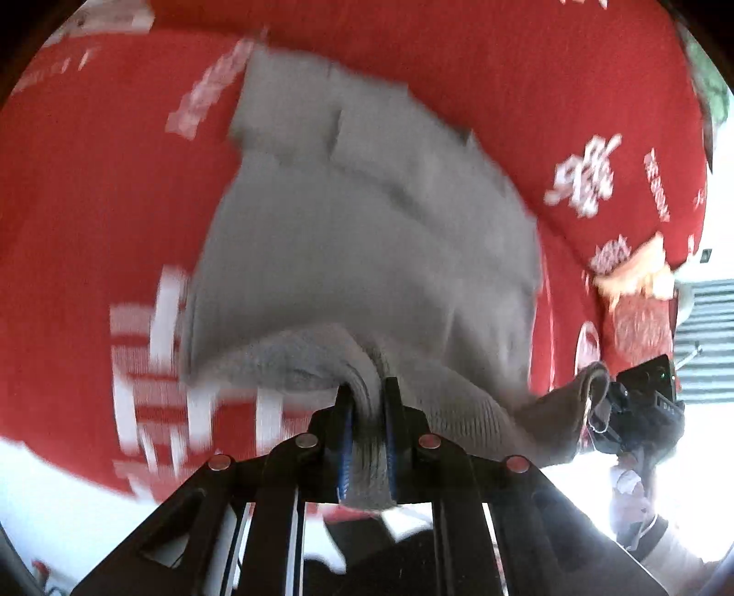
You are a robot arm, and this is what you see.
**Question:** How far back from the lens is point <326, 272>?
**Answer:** I'd say 216 mm.

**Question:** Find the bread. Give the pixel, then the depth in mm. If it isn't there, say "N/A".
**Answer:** N/A

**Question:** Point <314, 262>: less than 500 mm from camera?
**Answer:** Yes

